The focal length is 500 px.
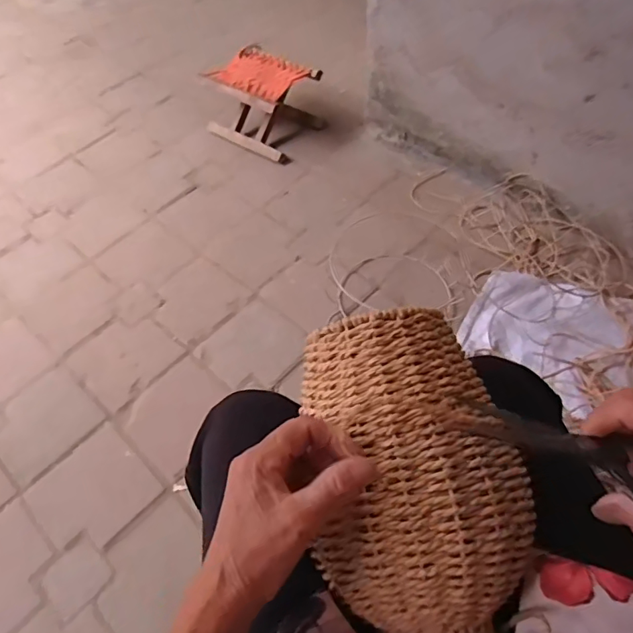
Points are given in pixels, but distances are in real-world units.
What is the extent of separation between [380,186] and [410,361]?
1.174 metres

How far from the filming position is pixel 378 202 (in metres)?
1.419

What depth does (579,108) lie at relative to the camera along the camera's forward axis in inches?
42.51

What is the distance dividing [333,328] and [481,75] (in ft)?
3.346

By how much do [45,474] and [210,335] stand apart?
0.412 m

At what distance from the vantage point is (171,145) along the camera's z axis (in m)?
1.558

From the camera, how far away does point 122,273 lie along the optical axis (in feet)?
4.149

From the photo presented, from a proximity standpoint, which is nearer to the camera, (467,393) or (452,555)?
(452,555)

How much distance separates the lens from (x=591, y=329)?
111.8cm

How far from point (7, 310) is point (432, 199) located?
1.110 m

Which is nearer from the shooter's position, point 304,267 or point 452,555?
point 452,555

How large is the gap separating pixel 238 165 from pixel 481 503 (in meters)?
1.422

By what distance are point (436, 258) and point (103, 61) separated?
4.967 feet

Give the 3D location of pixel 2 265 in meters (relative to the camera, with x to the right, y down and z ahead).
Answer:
(-0.818, -0.134, 1.312)

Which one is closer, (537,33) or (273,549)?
(273,549)

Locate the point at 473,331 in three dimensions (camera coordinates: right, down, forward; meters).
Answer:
(0.350, 0.034, 1.125)

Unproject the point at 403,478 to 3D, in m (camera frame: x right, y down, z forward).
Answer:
(0.056, 0.105, 0.326)

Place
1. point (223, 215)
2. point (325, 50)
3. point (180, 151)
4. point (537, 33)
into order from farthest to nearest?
1. point (325, 50)
2. point (180, 151)
3. point (223, 215)
4. point (537, 33)

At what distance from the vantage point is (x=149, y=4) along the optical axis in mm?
2147

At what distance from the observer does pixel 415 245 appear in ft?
4.086

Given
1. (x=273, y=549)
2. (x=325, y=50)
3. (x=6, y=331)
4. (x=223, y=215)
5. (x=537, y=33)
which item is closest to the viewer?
(x=273, y=549)

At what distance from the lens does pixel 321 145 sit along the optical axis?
60.84 inches

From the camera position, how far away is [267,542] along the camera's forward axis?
0.914 ft
